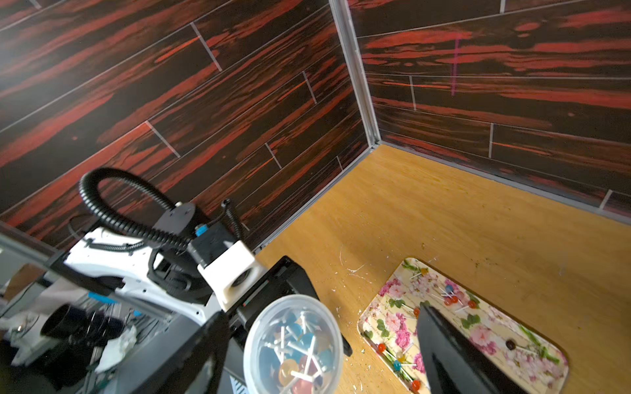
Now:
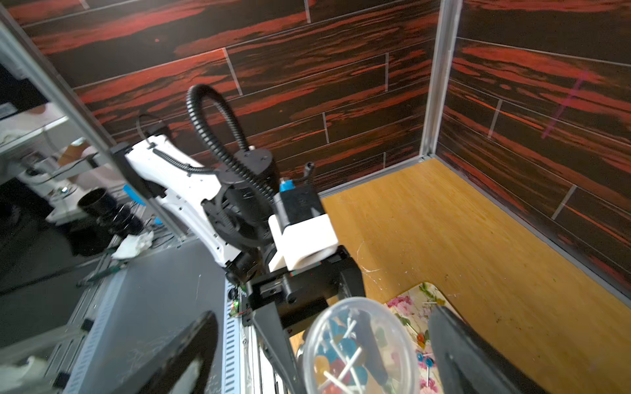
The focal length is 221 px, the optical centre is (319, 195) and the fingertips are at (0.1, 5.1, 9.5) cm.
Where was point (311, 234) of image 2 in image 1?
[229, 263]
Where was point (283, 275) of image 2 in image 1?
[237, 309]
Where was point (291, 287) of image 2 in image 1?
[245, 316]
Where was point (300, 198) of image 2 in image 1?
[211, 238]
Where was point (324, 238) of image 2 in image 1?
[242, 262]
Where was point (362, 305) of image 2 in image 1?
[292, 302]
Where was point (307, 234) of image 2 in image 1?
[227, 265]
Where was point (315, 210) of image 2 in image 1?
[228, 242]
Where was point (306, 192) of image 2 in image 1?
[216, 230]
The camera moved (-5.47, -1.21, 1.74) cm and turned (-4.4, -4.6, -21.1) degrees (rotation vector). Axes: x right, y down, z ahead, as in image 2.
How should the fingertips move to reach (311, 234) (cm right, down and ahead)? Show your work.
Match in image 1: (229, 263)
Lens distortion: small
With the camera's turn undone = (229, 263) rotated by (4.4, 4.6, 21.1) degrees = (235, 212)
Shift in x = 235 - 311 = -76 px
Pixels from centre = 235 - 319 = -84 px
Depth = (focal length * move right - pixels from centre * move ahead) / shift = (221 * (-5.47) - (-84) * 1.74) / (-76) = (-1208.87 - (-146.16)) / (-76) = -1062.71 / (-76) = 14.0 cm
Right of the camera ~ -0.5 cm
Down from the camera ~ 2.3 cm
From the fingertips = (right, down, depth) - fingertips = (-0.5, 2.3, 14.0) - (0.1, 5.1, 9.5) = (-0.6, -2.8, 4.5) cm
Would the fingertips close on that exact spot? no
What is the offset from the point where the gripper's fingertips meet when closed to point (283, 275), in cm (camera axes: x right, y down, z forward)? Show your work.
Match in image 1: (237, 309)
Lens distortion: small
With the camera's turn undone = (237, 309) rotated by (4.4, 4.6, 21.1) degrees = (228, 254)
Shift in x = 228 - 283 = -55 px
Pixels from centre = 228 - 319 = -91 px
Depth = (focal length * move right - pixels from centre * move ahead) / shift = (221 * (-5.47) - (-91) * 1.74) / (-55) = (-1208.87 - (-158.34)) / (-55) = -1050.53 / (-55) = 19.1 cm
Right of the camera ~ -3.2 cm
Down from the camera ~ 6.5 cm
From the fingertips = (right, down, depth) - fingertips = (-3.2, 6.5, 19.1) - (0.1, 5.1, 9.5) = (-3.3, 1.4, 9.6) cm
Would the fingertips close on that exact spot? no
